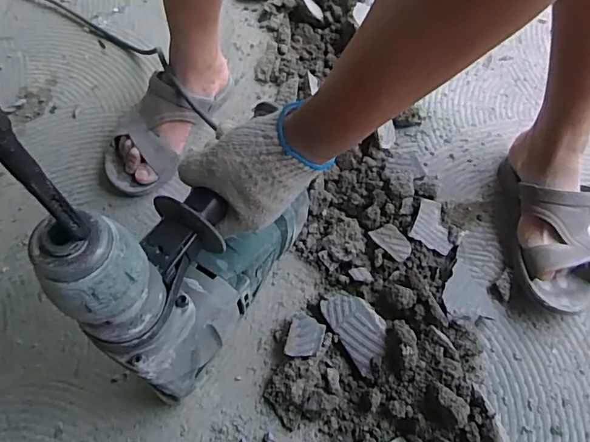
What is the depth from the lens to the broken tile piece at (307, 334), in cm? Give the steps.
Edge pixels: (304, 313), (292, 357)
Physical size parallel to the image plane ≈ 5.5 cm
Size in pixels = sqrt((304 - 292)^2 + (357 - 313)^2) = 46 px
Focal length ≈ 480 px
Depth = focal length * physical size / size in pixels = 480 * 5.5 / 46 = 57.4 cm
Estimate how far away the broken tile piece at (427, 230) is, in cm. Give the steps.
Edge pixels: (441, 204), (425, 246)
Physical size parallel to the image plane ≈ 6.2 cm
Size in pixels = sqrt((441 - 425)^2 + (246 - 204)^2) = 45 px
Depth = focal length * physical size / size in pixels = 480 * 6.2 / 45 = 66.1 cm
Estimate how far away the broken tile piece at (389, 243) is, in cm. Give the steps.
Edge pixels: (378, 228), (407, 257)
Physical size parallel to the image plane ≈ 5.6 cm
Size in pixels = sqrt((407 - 378)^2 + (257 - 228)^2) = 41 px
Depth = focal length * physical size / size in pixels = 480 * 5.6 / 41 = 65.6 cm
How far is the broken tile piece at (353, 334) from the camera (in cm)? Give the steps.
Edge pixels: (321, 299), (370, 373)
Physical size parallel to the image plane ≈ 10.8 cm
Size in pixels = sqrt((370 - 321)^2 + (373 - 299)^2) = 89 px
Depth = focal length * physical size / size in pixels = 480 * 10.8 / 89 = 58.2 cm
